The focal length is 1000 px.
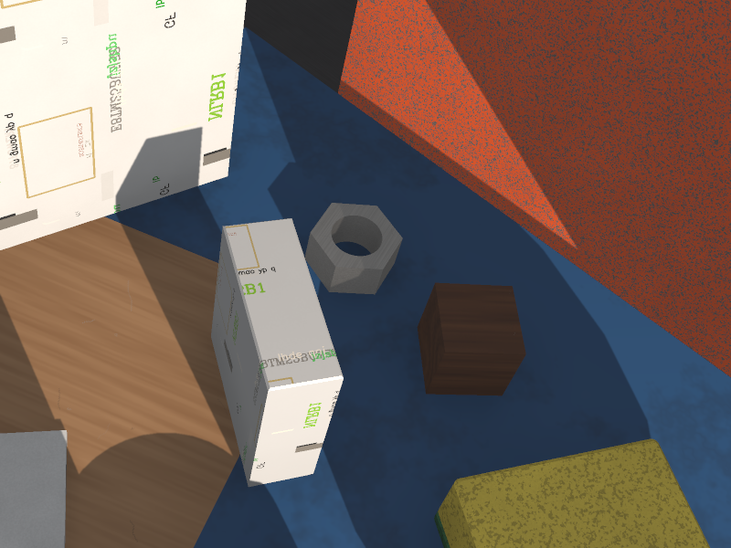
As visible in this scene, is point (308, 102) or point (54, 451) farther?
point (308, 102)

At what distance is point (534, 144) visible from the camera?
664 millimetres

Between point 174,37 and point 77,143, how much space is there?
0.208ft

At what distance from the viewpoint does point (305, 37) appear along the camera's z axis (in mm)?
1663

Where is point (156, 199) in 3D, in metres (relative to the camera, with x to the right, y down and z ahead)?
(-0.102, -0.036, 0.489)

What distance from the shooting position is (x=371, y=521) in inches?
16.13

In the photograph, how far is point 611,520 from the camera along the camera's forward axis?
389mm

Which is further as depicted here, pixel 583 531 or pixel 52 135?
pixel 52 135

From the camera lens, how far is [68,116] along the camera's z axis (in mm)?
414

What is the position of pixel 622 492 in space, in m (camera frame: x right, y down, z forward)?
(0.102, 0.087, 0.397)

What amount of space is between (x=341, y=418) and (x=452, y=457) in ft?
0.168

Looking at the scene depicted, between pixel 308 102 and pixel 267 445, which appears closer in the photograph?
pixel 267 445

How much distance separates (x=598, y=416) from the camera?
0.461m

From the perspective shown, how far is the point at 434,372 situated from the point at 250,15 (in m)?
1.339

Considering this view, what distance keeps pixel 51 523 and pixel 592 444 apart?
233 mm

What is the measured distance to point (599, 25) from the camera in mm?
579

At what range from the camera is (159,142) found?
0.457m
